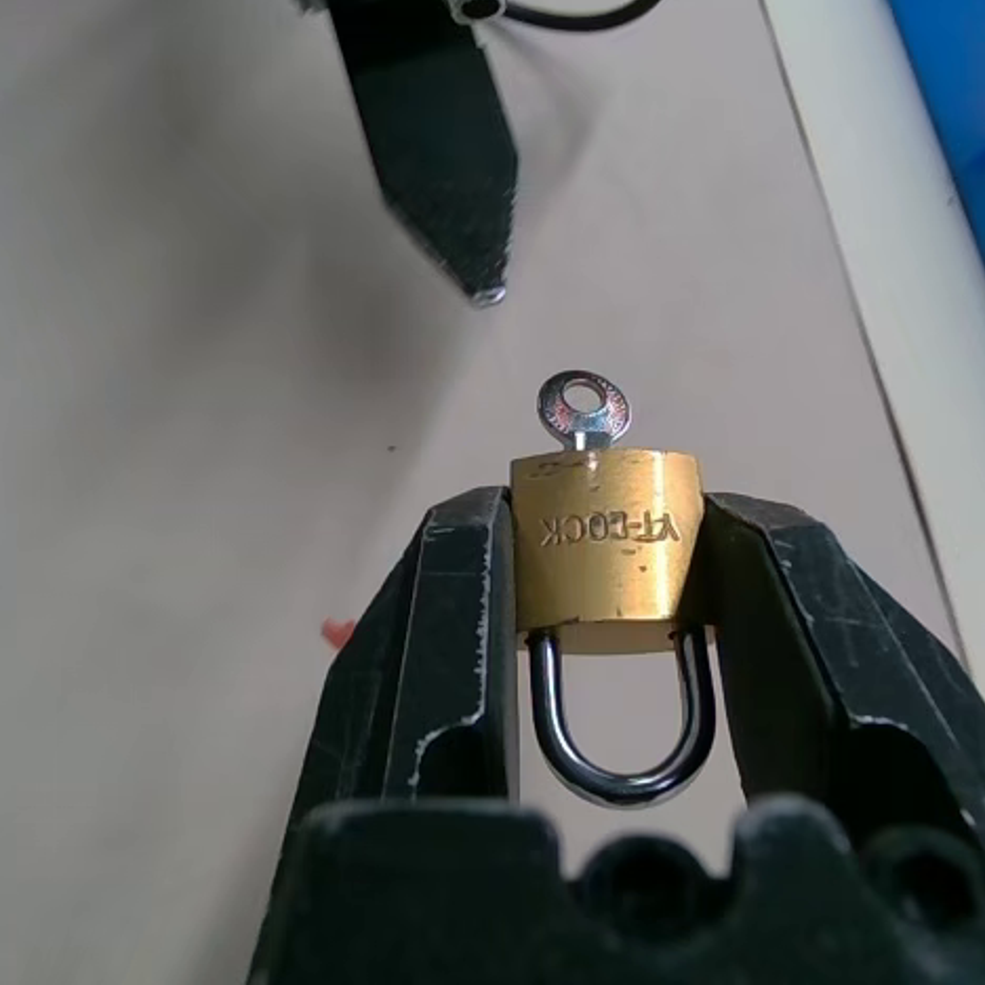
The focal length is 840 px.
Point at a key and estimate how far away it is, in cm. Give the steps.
Position in the image: (581, 413)
Edge pixels: (537, 410), (628, 410)
Size in the image = 628 - 537 = 91 px
Physical size ≈ 1.2 cm
Depth = focal length × physical size / size in the image = 840 × 1.2 / 91 = 11.1 cm
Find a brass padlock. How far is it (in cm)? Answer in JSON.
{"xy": [605, 537], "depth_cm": 9.3}
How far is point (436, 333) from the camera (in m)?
0.22
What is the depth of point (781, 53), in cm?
37.9
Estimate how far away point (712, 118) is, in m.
0.33
